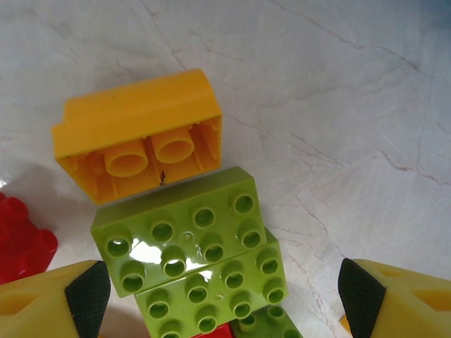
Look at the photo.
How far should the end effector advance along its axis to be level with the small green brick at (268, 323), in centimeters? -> approximately 2.3 cm
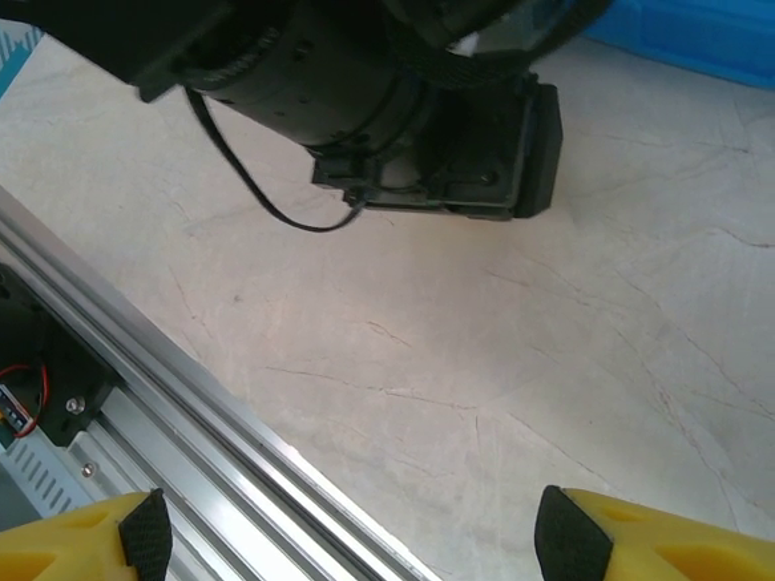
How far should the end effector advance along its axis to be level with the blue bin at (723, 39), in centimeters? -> approximately 22.0 cm
